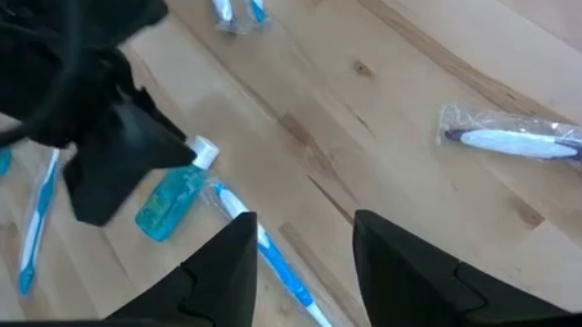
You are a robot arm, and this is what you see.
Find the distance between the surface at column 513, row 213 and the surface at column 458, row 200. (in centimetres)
3.1 centimetres.
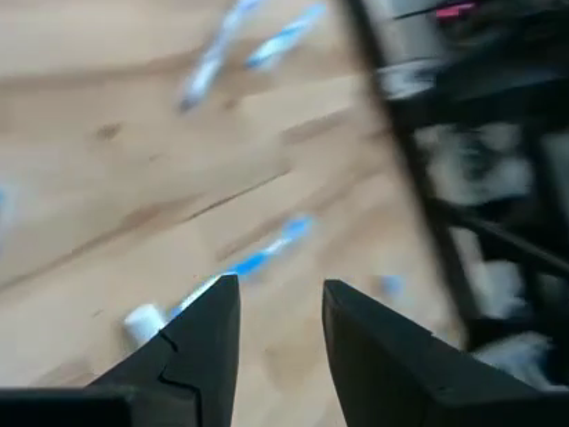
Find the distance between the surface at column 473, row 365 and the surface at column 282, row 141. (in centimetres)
35.9 centimetres.
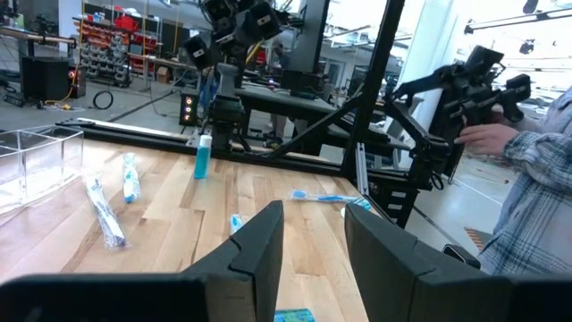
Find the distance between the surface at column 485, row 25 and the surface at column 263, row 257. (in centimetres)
449.2 centimetres.
